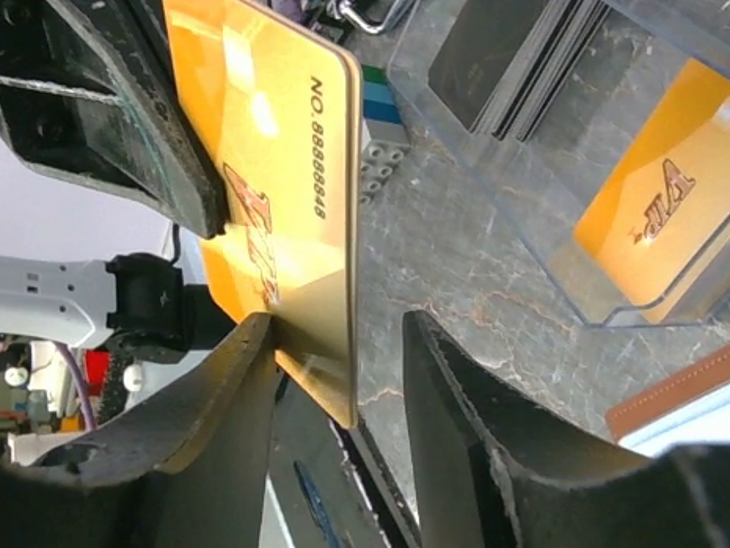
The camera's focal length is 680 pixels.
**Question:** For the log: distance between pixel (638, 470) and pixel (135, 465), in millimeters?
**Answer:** 49 millimeters.

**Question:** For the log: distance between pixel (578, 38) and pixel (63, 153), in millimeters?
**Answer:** 244 millimeters.

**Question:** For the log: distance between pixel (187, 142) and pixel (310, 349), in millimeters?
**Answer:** 48 millimeters.

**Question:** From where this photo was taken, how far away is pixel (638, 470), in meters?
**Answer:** 0.04 meters.

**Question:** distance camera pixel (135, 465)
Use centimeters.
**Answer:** 7 centimeters.

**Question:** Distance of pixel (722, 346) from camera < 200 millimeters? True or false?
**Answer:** False.

